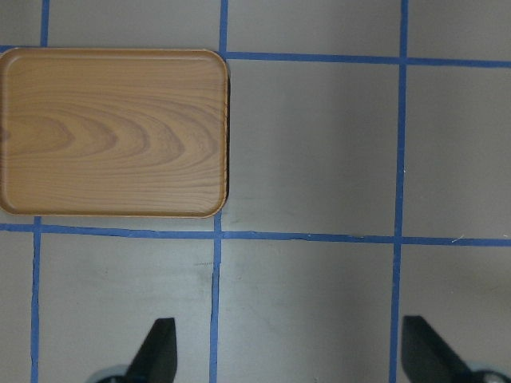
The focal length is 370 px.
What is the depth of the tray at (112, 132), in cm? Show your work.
Physical size ≈ 22.3 cm
Edges: (113, 215), (115, 49)
Size in pixels = √((115 - 113)² + (215 - 49)²) = 166 px
Distance from the camera = focal length × physical size / size in pixels = 370 × 22.3 / 166 = 49.7 cm
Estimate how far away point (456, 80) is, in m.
0.498
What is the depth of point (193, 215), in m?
0.495
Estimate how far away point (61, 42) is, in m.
0.499
